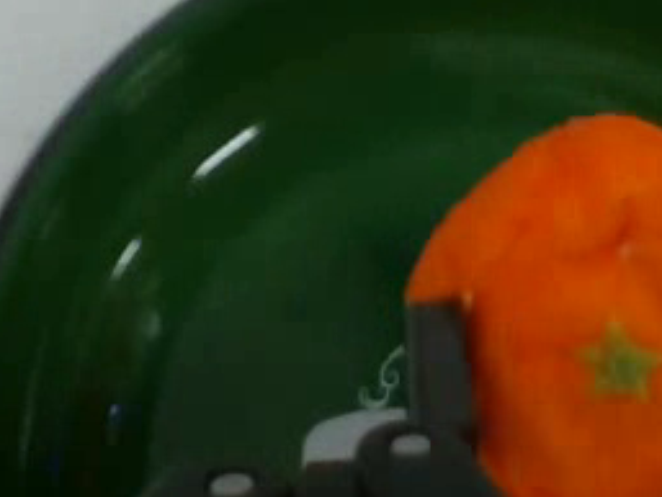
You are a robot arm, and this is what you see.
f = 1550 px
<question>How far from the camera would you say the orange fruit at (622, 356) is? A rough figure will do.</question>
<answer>Roughly 19 centimeters</answer>
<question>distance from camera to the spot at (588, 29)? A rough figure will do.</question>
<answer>Roughly 33 centimeters</answer>
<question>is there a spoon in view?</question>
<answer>no, no spoon in view</answer>
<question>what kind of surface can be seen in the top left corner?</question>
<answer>it's a plain, pale whitish surface.</answer>
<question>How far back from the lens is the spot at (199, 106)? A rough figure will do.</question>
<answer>Roughly 34 centimeters</answer>
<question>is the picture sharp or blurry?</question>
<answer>pretty blurry and low-res</answer>
